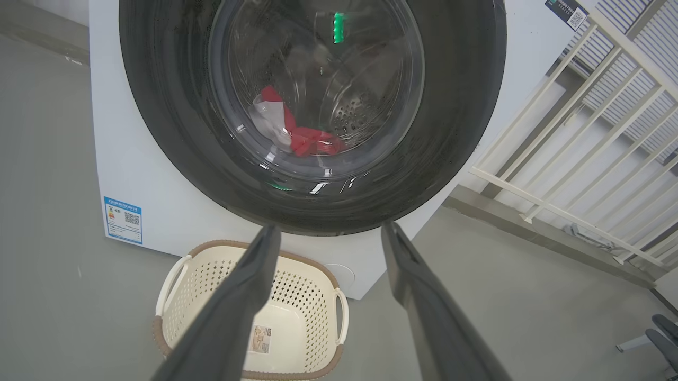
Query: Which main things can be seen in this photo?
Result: Washing machine, basket, cloth, railing, gripper fingers
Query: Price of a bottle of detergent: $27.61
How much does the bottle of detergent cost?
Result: The bottle of detergent costs $27.61.
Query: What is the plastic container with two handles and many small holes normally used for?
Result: Carrying or holding laundry
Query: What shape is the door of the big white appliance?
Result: The door is round.
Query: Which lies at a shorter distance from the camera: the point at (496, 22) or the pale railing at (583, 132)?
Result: point at (496, 22)
